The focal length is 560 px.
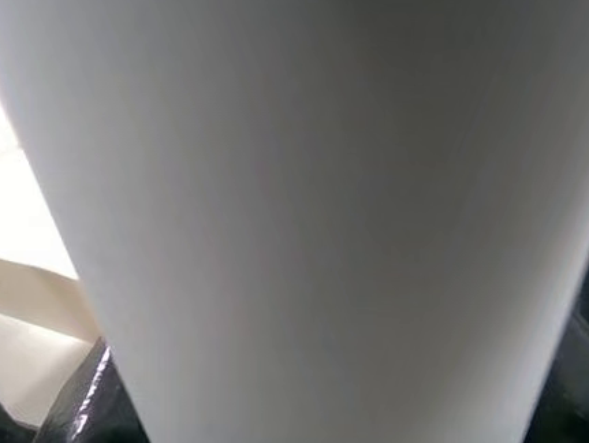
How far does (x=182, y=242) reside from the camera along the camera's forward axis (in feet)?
0.170

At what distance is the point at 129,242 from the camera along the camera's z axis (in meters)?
0.054

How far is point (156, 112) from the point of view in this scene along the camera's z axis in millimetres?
46

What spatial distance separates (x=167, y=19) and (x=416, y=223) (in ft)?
0.089

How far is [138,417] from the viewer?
0.060 meters

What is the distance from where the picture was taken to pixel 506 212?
0.168 feet

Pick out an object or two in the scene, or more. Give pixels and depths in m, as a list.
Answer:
- leg (312,172): 0.047 m

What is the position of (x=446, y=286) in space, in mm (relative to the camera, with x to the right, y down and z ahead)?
(14, 6, 53)

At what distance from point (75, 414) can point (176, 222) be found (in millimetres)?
26

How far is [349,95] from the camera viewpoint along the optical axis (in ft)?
0.145

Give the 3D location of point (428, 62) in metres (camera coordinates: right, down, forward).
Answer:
(0.010, -0.012, 0.043)

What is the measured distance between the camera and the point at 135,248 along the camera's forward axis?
0.177 ft

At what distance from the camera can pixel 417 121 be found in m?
0.045

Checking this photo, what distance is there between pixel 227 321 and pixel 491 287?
0.086ft
